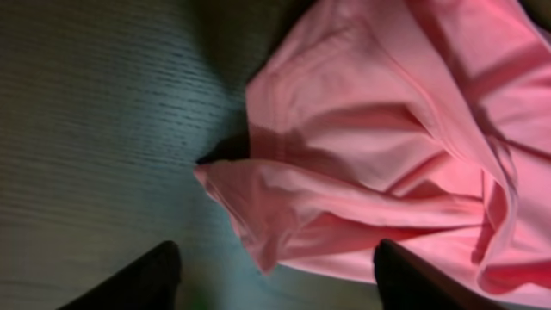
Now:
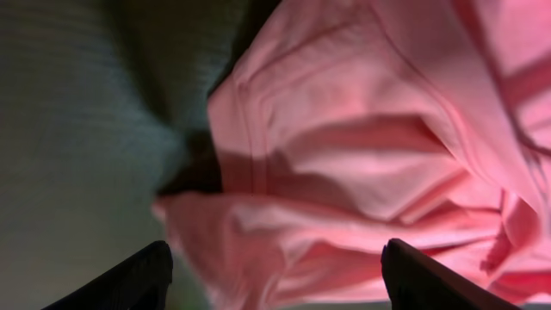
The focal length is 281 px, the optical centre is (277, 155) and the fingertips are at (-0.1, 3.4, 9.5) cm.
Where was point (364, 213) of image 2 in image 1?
[363, 184]
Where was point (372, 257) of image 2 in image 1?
[369, 227]
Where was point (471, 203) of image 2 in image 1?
[454, 188]
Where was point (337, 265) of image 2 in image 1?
[340, 233]
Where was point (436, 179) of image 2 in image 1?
[421, 158]
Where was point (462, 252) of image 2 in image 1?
[450, 237]
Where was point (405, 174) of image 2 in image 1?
[396, 152]
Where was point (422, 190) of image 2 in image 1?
[409, 167]
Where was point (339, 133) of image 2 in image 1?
[342, 115]
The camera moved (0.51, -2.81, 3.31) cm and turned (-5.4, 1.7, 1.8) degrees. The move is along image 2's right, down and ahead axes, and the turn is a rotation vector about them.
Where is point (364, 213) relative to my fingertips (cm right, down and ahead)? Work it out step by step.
Match in image 1: (363, 184)
Lens distortion: small
With the camera's turn undone = (363, 184) rotated by (5.4, -1.7, -1.8) degrees = (354, 155)
Shift in y = 155 - 213 = -58 px
Pixels from centre = 155 - 155 = 0 px
Depth = (focal length * move down - pixels from centre * move ahead) / shift = (281 * (-2.81) - 0 * 3.31) / (-58) = (-789.61 - 0) / (-58) = -789.61 / (-58) = 13.6 cm
Right of the camera = (x - centre x) * depth / focal length = (364 - 277) * 13.6 / 281 = 4.2 cm
Down from the camera = (y - centre y) * depth / focal length = (213 - 155) * 13.6 / 281 = 2.8 cm
From the fingertips = (right, down, depth) - fingertips = (4.2, 2.8, 13.6) - (-0.1, 3.4, 9.5) = (4.3, -0.6, 4.1) cm
Would closing now pinch that exact spot? no
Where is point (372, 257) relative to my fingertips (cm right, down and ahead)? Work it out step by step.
Match in image 1: (369, 227)
Lens distortion: small
With the camera's turn undone = (369, 227) rotated by (5.4, -1.7, -1.8) degrees = (360, 196)
Shift in y = 196 - 257 = -61 px
Pixels from centre = 196 - 155 = 41 px
Depth = (focal length * move down - pixels from centre * move ahead) / shift = (281 * (-2.81) - 41 * 3.31) / (-61) = (-789.61 - 135.71) / (-61) = -925.32 / (-61) = 15.2 cm
Right of the camera = (x - centre x) * depth / focal length = (372 - 277) * 15.2 / 281 = 5.1 cm
Down from the camera = (y - centre y) * depth / focal length = (257 - 155) * 15.2 / 281 = 5.5 cm
From the fingertips = (right, down, depth) - fingertips = (5.1, 5.5, 15.2) - (-0.1, 3.4, 9.5) = (5.2, 2.1, 5.7) cm
Would closing now pinch that exact spot? no
